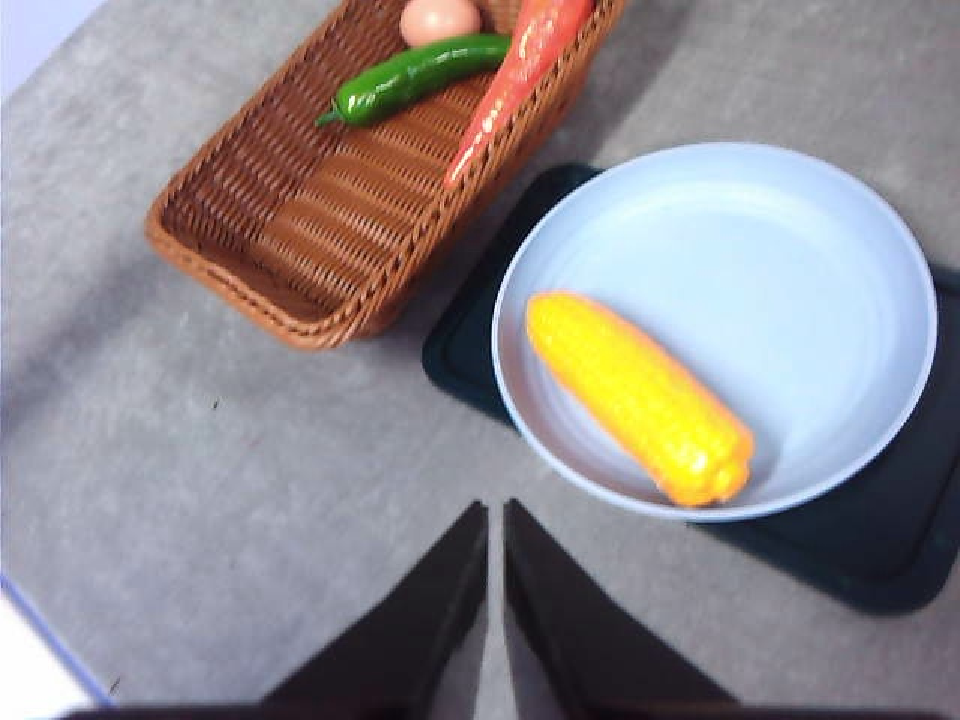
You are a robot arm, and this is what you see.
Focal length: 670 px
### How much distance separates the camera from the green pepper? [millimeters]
The green pepper sits about 459 mm away.

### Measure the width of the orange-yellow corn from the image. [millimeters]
Close to 43 mm.

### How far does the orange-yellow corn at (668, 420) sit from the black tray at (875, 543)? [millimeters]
Straight line: 98 mm.

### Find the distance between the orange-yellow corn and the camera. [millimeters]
The depth is 281 mm.

